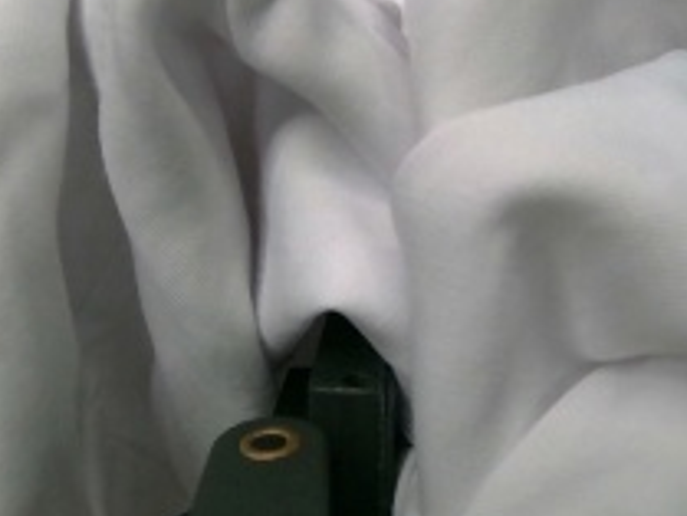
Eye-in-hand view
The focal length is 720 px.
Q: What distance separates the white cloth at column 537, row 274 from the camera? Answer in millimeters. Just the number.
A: 66
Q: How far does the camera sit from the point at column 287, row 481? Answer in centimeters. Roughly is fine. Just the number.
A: 7
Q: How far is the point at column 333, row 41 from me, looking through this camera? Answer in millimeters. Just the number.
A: 82
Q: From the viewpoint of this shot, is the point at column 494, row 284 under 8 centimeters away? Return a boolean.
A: true
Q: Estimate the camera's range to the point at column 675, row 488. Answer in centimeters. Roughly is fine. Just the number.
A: 6
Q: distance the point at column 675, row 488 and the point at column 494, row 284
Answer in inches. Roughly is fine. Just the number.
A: 1
